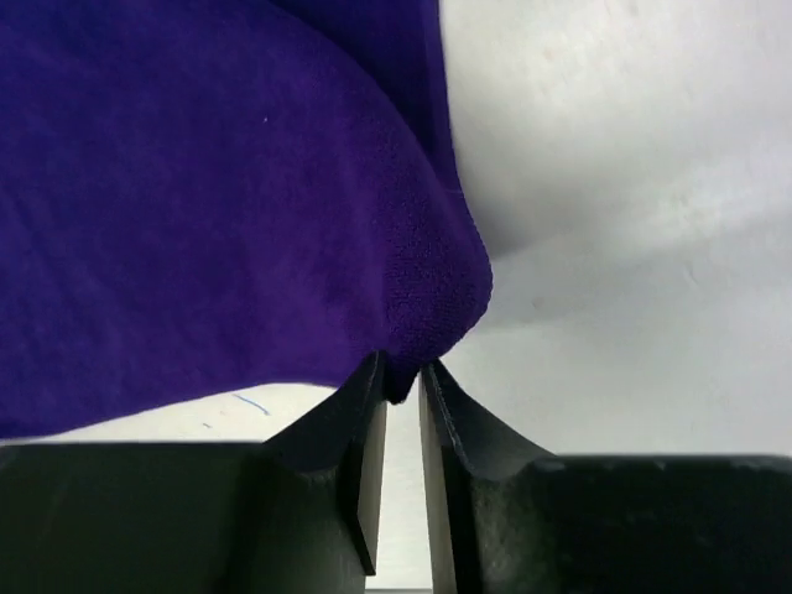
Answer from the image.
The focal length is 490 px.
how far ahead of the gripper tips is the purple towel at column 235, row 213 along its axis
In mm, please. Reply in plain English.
76 mm more.

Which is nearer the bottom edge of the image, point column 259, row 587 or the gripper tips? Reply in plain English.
Point column 259, row 587 is nearer the bottom of the image than the gripper tips.

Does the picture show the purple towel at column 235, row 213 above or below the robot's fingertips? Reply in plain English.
In the picture, the purple towel at column 235, row 213 is above the robot's fingertips.

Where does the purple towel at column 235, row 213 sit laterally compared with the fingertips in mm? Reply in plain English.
Looks like 69 mm to the left.

